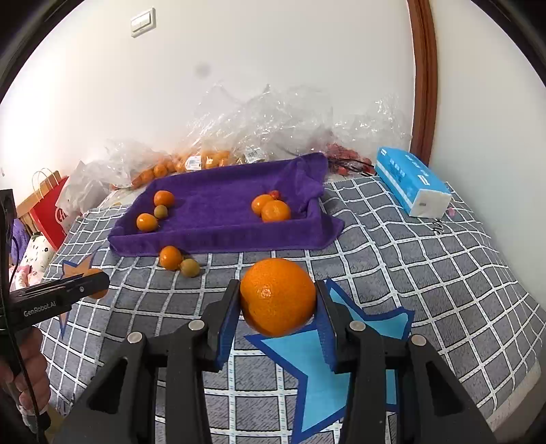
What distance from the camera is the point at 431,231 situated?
25.7 centimetres

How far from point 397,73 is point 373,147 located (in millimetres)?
270

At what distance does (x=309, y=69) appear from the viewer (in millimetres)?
421

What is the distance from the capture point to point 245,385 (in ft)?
0.47

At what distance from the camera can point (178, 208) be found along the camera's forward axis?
365mm

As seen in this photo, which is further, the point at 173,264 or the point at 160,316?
the point at 173,264

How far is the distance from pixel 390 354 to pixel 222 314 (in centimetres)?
7.0

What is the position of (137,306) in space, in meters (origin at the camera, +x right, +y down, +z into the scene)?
(-0.171, 0.091, 0.205)

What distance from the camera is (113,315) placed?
190 mm

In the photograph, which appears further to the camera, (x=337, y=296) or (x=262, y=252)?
(x=262, y=252)

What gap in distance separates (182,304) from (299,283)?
0.568 ft

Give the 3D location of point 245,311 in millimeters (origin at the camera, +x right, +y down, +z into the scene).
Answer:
(-16, 39, 99)

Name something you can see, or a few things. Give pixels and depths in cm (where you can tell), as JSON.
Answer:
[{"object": "bigger orange", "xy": [277, 296], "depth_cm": 9.4}, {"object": "red paper bag", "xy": [52, 211]}, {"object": "purple towel tray", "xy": [218, 239], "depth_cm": 26.3}, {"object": "small greenish fruit", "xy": [189, 267], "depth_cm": 23.7}, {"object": "blue tissue pack", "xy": [412, 185], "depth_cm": 27.3}]

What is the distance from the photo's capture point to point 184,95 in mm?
457

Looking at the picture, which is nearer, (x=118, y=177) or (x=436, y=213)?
(x=436, y=213)

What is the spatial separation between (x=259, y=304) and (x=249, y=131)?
1.496 ft

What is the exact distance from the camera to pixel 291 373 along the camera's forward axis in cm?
15.0

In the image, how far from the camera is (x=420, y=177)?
0.894 feet
